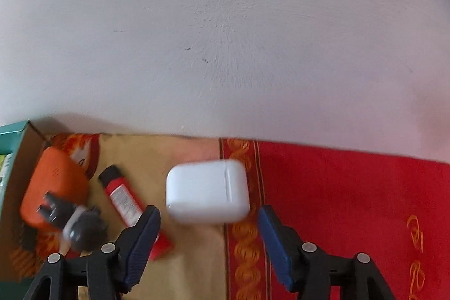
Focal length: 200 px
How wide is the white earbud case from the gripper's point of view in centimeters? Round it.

5 cm

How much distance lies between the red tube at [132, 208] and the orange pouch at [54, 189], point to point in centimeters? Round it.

approx 6 cm

